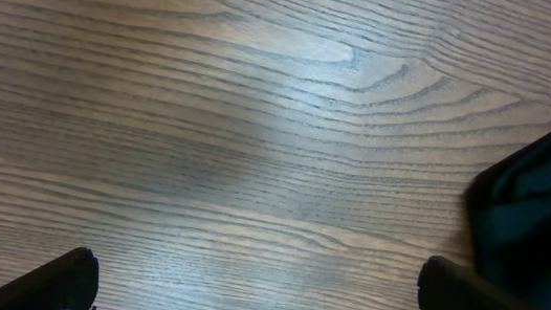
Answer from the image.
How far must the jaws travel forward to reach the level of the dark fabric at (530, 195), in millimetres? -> about 136 mm
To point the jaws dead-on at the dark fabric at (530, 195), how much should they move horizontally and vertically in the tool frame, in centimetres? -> right: 19.8 cm, down: 6.8 cm
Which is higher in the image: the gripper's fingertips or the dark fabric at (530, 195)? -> the dark fabric at (530, 195)
